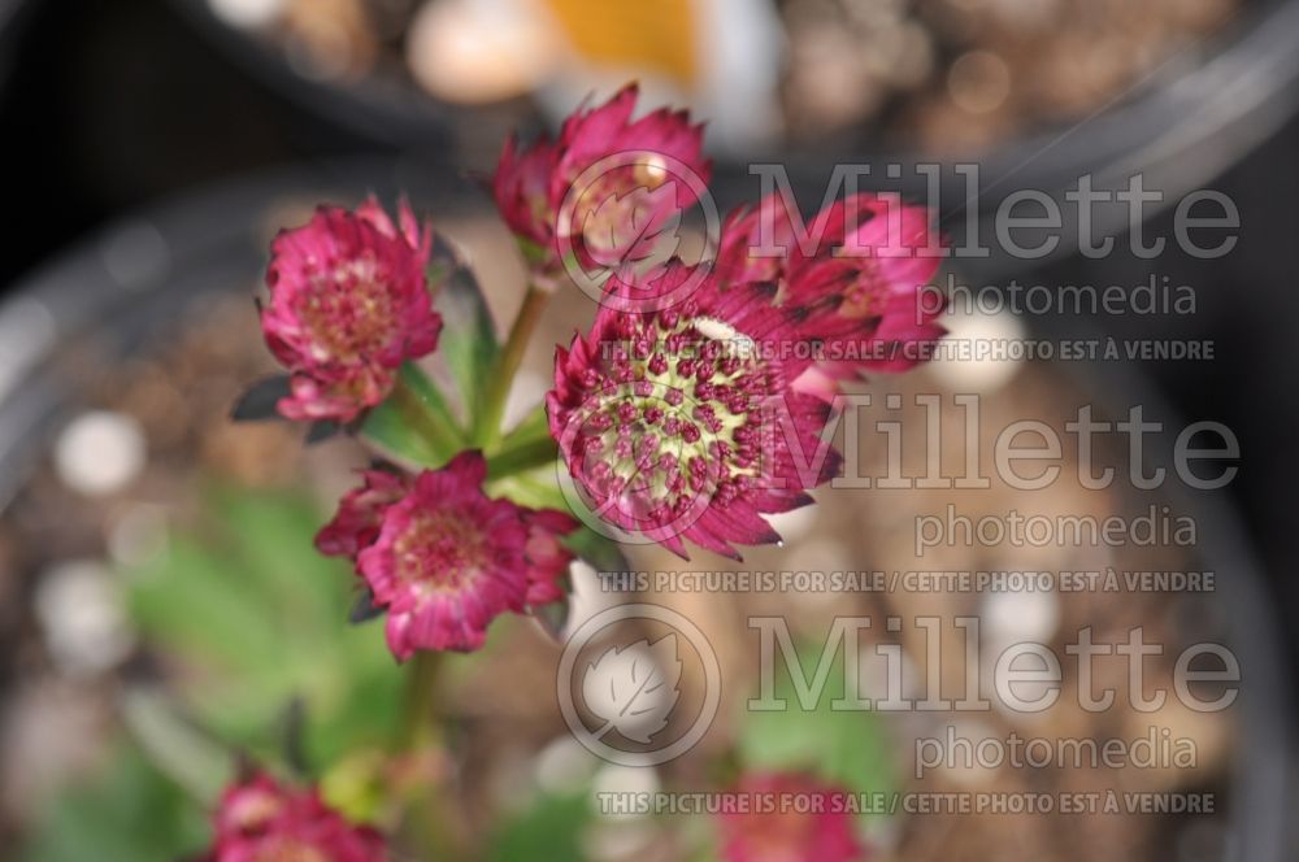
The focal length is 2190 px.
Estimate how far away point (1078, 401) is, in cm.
33.3
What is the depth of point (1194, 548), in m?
0.323
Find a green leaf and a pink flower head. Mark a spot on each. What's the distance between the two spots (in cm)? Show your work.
Green leaf: pixel (266, 628), depth ≈ 27.8 cm
Pink flower head: pixel (694, 412), depth ≈ 17.8 cm
Gap in the image plane ≈ 5.9 cm
Depth gap = 27.8 - 17.8 = 10.0 cm
Total distance = √(gap in the image plane² + depth gap²) = √(5.9² + 10.0²) = 11.6 cm
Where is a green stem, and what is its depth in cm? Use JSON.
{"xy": [509, 365], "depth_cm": 19.5}
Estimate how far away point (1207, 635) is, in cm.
32.5
